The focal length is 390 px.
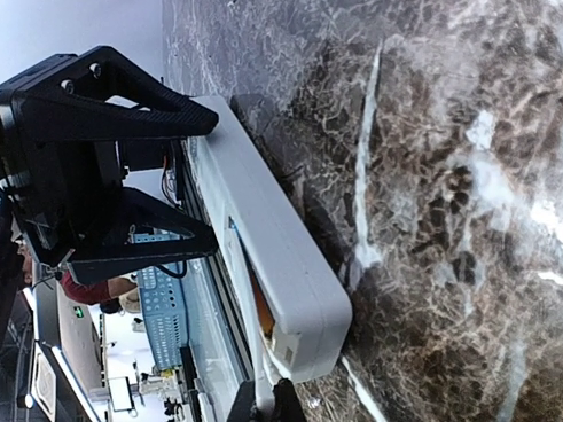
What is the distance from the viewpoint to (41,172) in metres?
0.148

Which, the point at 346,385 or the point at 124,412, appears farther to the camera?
the point at 124,412

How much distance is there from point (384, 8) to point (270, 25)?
0.228 ft

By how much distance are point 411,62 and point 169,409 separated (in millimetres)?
3652

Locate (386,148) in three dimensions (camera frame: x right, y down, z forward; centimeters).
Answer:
(2.2, -1.3, 7.8)

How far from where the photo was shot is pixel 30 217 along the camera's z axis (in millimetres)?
159

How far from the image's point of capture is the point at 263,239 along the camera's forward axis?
0.112 metres

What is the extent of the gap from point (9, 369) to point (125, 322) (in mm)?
2043

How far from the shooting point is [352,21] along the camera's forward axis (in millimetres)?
81

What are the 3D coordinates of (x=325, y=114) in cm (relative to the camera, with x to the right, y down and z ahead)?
(1.2, -2.5, 10.1)

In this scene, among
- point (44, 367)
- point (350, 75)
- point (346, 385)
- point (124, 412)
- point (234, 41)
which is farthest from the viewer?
point (44, 367)

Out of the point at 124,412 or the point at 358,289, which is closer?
the point at 358,289

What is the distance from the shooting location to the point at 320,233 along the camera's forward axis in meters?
0.115

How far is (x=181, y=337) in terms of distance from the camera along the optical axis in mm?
771

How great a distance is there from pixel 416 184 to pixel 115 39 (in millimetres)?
678

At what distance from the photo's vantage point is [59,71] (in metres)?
0.142

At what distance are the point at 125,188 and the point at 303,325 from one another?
158 millimetres

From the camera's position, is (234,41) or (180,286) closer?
(234,41)

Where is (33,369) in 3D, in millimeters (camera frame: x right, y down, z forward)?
(-3364, 2224, 4351)

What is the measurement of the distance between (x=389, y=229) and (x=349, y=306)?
0.079 feet

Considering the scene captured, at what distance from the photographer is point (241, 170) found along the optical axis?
0.459 ft

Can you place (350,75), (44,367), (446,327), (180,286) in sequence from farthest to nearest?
1. (44,367)
2. (180,286)
3. (350,75)
4. (446,327)

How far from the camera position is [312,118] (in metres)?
0.109
